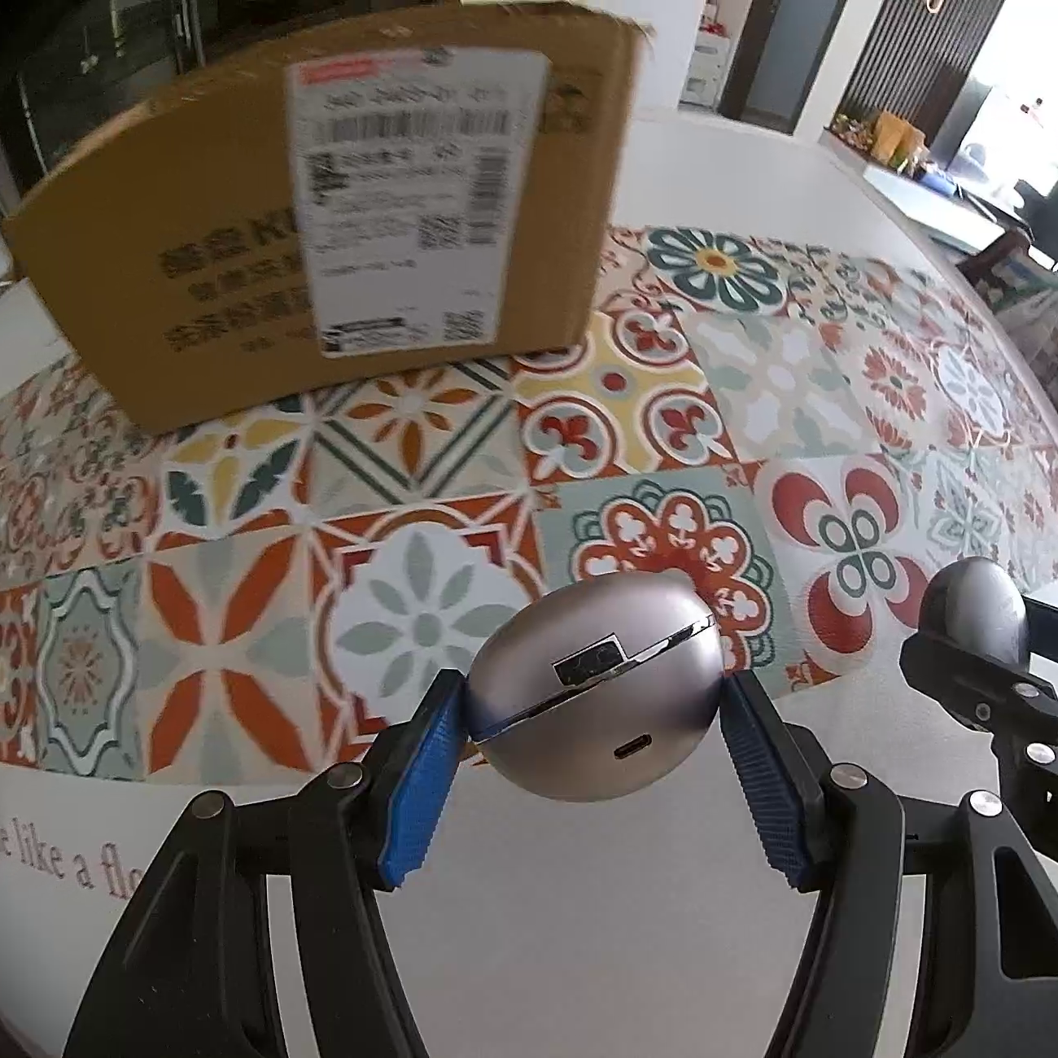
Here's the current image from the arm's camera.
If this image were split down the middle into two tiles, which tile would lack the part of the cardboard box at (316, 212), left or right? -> Right.
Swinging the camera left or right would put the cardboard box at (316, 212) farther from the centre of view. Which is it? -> Right.
